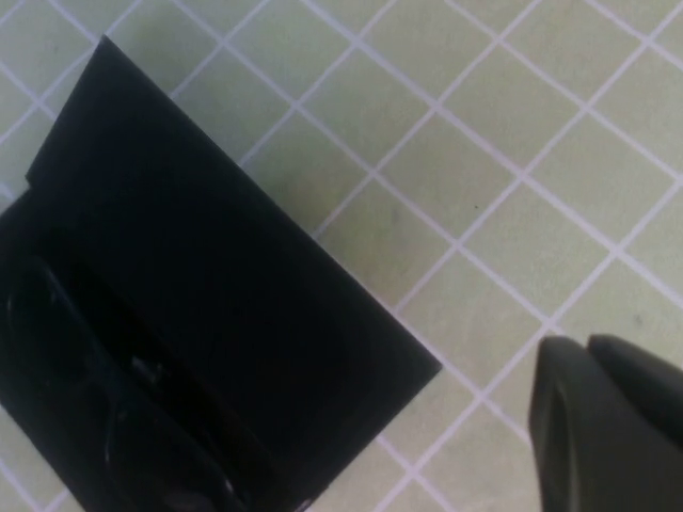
> Measure how far pixel x=556, y=24 and pixel x=543, y=229 are from each other. Measure in meters. No need to be exact.
0.09 meters
> Find the distance between pixel x=412, y=242 and the camera. Measure in meters. No need to be exact.
0.27 meters
> In this picture, how far from the camera is pixel x=477, y=102 in meters? No need to be exact.
0.28 meters
> how far away is pixel x=565, y=482 from the camera in this shot
Measure in meters. No need to be exact.
0.06 meters
> What depth does the camera see pixel x=366, y=401 at in meters? No need to be exact.
0.21 meters
> pixel x=556, y=24 further than 0.2 meters from cam
Return a boolean.
true
